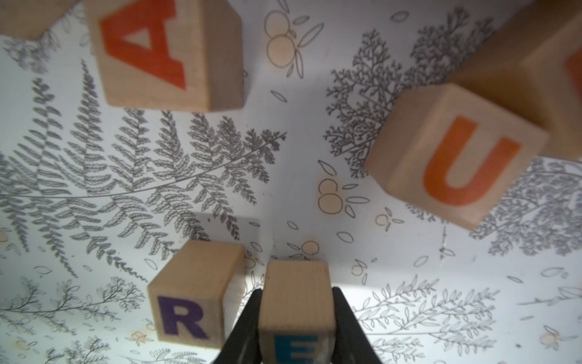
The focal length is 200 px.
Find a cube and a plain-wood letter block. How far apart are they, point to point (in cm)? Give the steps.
Cube: at (296, 311), depth ≈ 7.7 cm
Plain-wood letter block: at (453, 148), depth ≈ 5.2 cm
Offset across the image ≈ 6.7 cm
Depth offset = 7.7 - 5.2 = 2.5 cm
Total distance = sqrt(offset across the image^2 + depth offset^2) = sqrt(6.7^2 + 2.5^2) = 7.2 cm
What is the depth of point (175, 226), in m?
0.102
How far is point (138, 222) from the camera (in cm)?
10.3
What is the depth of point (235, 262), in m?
0.092
